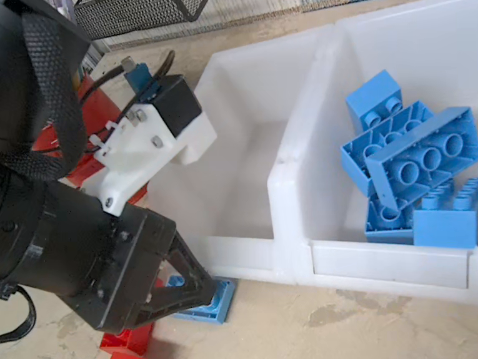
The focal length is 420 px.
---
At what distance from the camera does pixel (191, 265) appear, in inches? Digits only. 11.3
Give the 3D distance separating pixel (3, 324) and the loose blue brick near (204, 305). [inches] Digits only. 11.7
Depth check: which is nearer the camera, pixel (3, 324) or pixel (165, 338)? pixel (165, 338)
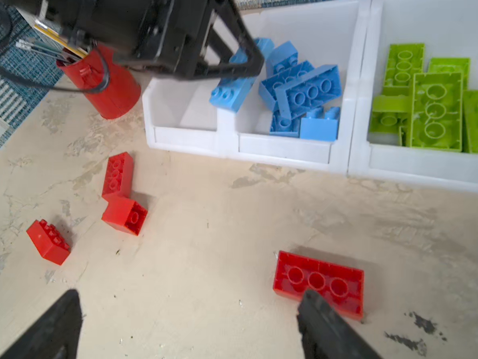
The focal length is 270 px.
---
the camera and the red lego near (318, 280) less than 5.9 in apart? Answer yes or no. no
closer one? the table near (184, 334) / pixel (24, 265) table near (184, 334)
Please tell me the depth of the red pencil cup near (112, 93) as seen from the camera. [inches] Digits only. 16.4
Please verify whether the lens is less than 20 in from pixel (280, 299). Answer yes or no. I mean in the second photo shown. yes
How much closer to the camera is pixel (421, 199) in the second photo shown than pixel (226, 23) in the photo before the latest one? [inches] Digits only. 13.8
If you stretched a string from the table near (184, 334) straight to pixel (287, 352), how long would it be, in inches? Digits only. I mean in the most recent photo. 3.6
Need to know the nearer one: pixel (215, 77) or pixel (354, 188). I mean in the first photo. pixel (354, 188)
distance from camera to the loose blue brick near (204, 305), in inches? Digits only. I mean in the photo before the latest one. 11.7
